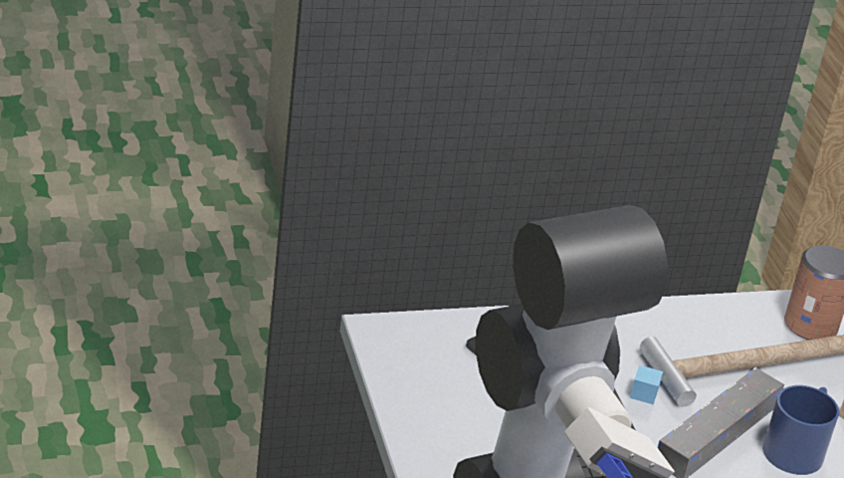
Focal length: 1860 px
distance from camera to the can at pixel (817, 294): 2.43 metres
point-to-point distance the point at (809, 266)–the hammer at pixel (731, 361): 0.17 metres
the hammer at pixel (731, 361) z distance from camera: 2.38 metres
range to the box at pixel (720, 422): 2.25 metres
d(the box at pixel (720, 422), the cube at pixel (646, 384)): 0.11 metres
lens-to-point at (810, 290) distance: 2.43 metres
